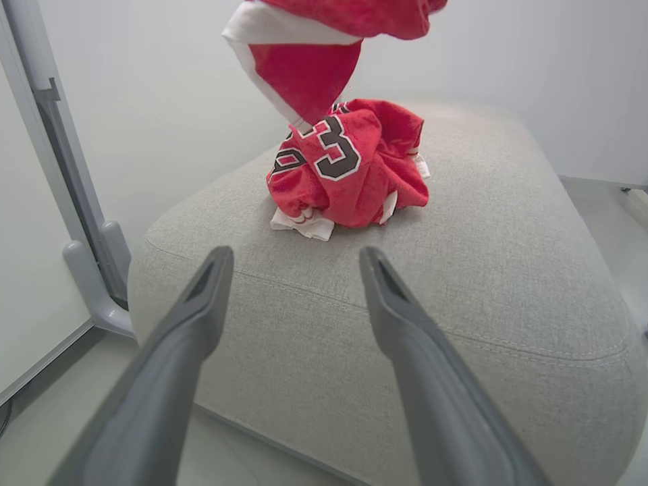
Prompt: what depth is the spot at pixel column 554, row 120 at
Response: approximately 44.9 inches

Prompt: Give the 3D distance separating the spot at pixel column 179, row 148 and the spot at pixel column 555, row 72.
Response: approximately 46.7 inches

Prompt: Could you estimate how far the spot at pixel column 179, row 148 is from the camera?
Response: approximately 29.6 inches

